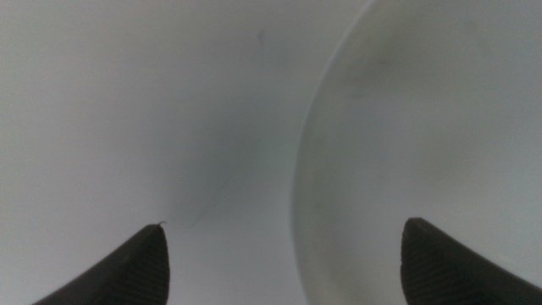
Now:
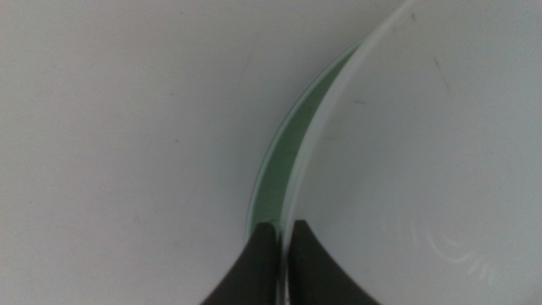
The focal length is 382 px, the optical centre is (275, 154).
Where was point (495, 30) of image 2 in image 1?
out of view
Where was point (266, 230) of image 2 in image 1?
on the gripper
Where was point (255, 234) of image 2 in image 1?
on the gripper
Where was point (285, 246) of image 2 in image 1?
on the gripper
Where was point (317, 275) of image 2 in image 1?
on the gripper
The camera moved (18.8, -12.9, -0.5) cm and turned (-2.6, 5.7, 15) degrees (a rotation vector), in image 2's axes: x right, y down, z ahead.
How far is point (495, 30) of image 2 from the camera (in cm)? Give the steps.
In image 1: out of view, so can't triangulate
Depth ≈ 12.8 cm
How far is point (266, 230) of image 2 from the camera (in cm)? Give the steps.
In image 1: it moves with the camera, so can't triangulate
Depth ≈ 10.9 cm
